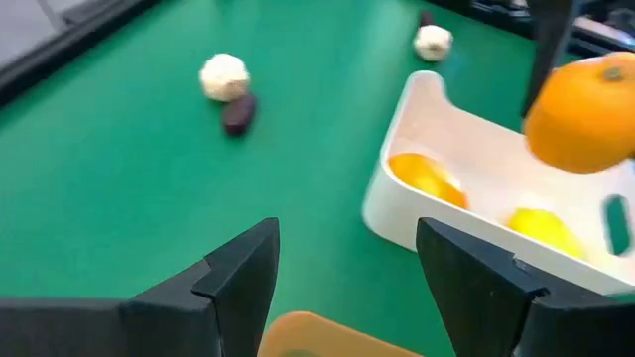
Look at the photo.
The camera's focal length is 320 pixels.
How far off is pixel column 447, row 235 from pixel column 163, row 235?
A. 220 mm B. 888 mm C. 110 mm D. 442 mm
-> A
Which is further off, pixel column 163, row 235 or pixel column 447, row 235?
A. pixel column 447, row 235 B. pixel column 163, row 235
-> B
Depth estimate for pixel column 85, row 101, please.
A. 301 mm B. 101 mm C. 59 mm D. 174 mm
-> A
Would pixel column 101, row 267 be farther from the viewpoint than pixel column 318, row 122?
A. No B. Yes
-> A
